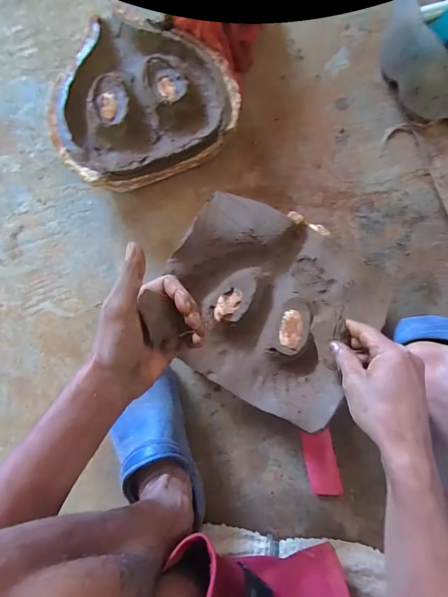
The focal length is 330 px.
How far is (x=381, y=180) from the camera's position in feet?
1.781

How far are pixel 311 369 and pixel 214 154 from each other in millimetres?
364

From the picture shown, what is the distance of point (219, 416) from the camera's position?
51.8 centimetres

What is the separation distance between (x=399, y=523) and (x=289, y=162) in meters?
0.490

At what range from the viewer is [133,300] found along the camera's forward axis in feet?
0.983

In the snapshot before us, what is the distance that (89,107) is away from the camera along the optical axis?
49.0 cm

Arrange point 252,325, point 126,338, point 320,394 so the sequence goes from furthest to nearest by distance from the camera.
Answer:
1. point 252,325
2. point 320,394
3. point 126,338

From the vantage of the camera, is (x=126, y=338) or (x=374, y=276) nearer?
(x=126, y=338)

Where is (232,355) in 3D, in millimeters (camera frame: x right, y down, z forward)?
(13, 85, 489)

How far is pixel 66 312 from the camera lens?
0.532 meters

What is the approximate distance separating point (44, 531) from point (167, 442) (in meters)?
0.231

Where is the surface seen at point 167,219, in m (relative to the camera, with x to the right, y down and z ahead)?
(-0.096, -0.134, 0.556)

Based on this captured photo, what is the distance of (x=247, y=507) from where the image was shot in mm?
504

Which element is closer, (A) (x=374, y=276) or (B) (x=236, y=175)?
(A) (x=374, y=276)

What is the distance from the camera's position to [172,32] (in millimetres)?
499

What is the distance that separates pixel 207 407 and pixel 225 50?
0.552 metres

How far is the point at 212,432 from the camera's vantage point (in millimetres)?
515

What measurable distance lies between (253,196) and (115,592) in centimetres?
50.2

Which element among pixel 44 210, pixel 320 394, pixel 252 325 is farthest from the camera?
pixel 44 210

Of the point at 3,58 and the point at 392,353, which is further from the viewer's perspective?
the point at 3,58

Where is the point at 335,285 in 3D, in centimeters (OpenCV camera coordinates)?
(15.8, -1.9, 46.6)

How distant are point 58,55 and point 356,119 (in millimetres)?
511

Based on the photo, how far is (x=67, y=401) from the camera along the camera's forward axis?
11.52 inches
